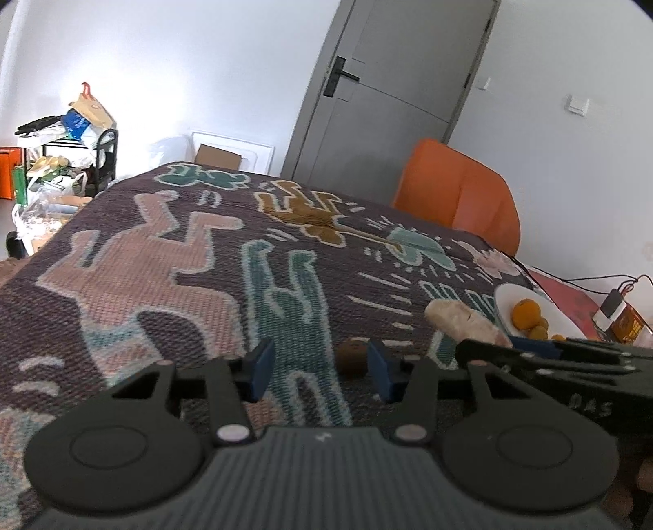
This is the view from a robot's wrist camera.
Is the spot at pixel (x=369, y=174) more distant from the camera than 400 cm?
no
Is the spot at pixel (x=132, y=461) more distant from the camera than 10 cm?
no
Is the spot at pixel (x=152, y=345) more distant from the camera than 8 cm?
yes
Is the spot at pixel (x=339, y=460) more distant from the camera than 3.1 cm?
yes
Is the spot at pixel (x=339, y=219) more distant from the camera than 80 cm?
no
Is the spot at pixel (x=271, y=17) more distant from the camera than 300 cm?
no
